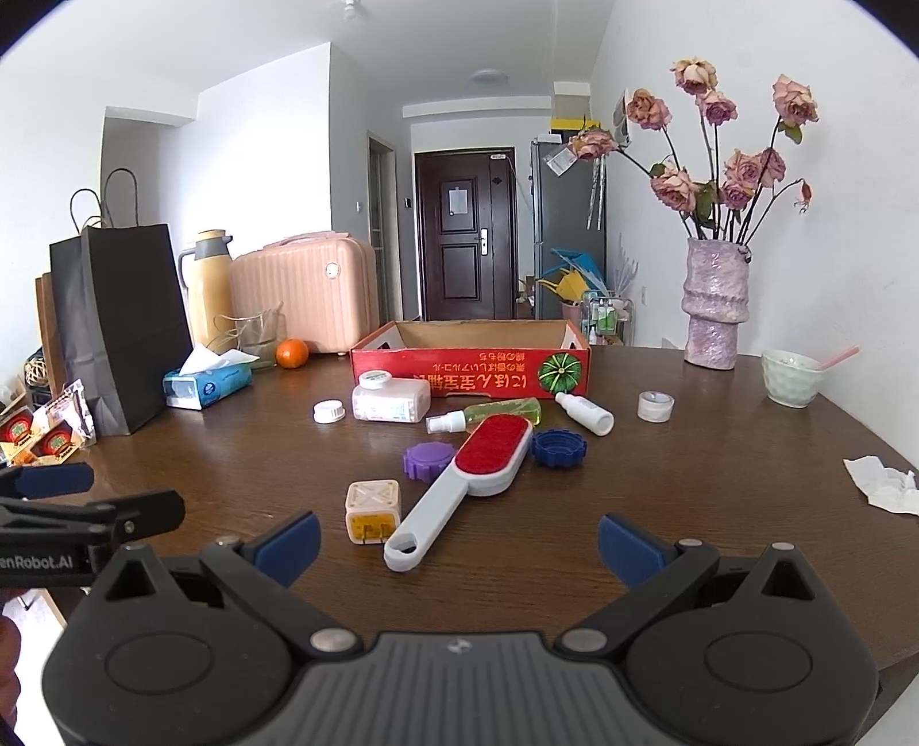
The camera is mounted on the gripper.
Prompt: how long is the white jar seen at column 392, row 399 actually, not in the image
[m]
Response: 0.097 m

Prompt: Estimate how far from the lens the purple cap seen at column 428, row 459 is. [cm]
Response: 39.4 cm

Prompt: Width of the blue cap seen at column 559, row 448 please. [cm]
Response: 5.5 cm

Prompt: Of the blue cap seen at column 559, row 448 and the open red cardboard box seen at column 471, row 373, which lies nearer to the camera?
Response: the blue cap

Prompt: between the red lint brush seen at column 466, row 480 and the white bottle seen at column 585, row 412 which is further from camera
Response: the white bottle

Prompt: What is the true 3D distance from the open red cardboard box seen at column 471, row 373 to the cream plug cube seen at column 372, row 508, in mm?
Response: 308 mm

